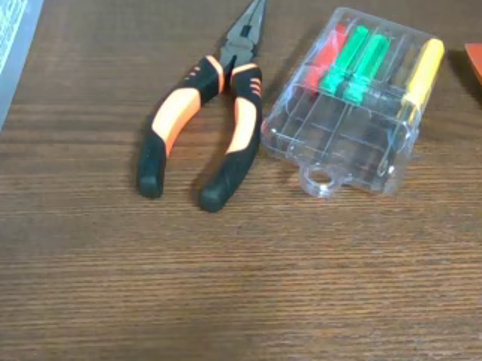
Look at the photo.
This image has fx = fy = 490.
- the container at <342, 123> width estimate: 7.4 centimetres.
